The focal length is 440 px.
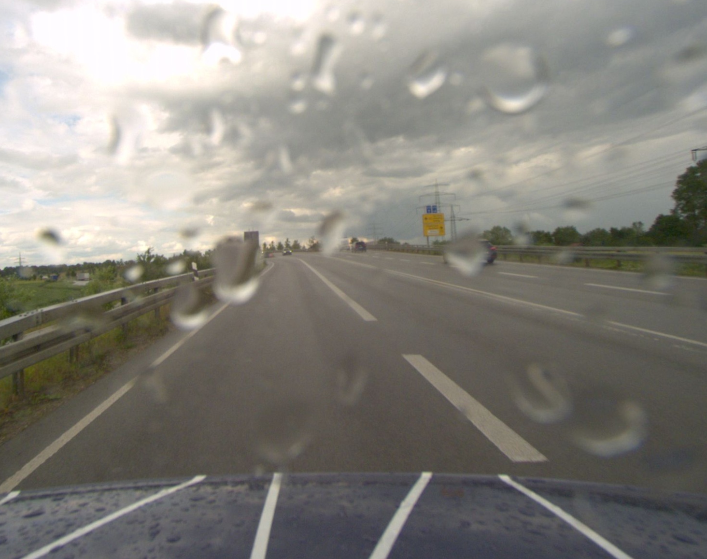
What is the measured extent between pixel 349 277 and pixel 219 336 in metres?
14.5

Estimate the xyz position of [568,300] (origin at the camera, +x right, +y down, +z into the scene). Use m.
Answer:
(5.28, 0.49, 12.40)

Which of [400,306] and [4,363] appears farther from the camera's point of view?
[400,306]

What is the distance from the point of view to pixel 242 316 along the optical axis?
10.9m

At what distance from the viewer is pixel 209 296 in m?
14.5

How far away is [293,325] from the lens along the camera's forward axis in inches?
368

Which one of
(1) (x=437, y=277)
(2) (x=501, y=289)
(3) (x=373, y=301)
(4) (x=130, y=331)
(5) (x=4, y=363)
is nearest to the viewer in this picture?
(5) (x=4, y=363)

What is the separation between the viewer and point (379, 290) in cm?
1616

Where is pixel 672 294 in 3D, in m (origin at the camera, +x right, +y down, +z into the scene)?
(8.00, 0.34, 13.02)

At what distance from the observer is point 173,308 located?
10791 millimetres

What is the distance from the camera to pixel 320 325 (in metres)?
9.38

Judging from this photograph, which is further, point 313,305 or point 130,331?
point 313,305

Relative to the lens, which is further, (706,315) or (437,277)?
(437,277)

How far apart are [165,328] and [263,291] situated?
8241 mm

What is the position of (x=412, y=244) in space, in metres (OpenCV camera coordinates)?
(6.15, -4.12, 52.75)

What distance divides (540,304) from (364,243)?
54.2 metres

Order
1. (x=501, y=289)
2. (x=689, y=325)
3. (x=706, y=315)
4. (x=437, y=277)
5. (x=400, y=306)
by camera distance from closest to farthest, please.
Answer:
(x=689, y=325) → (x=706, y=315) → (x=400, y=306) → (x=501, y=289) → (x=437, y=277)

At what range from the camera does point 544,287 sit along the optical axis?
15665 millimetres

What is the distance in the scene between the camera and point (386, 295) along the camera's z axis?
14.6 metres

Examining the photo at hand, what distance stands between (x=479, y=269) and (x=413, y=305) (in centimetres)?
1253

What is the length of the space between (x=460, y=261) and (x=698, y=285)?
14137 mm

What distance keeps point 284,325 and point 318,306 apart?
2.98 metres

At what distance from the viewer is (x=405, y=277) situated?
846 inches
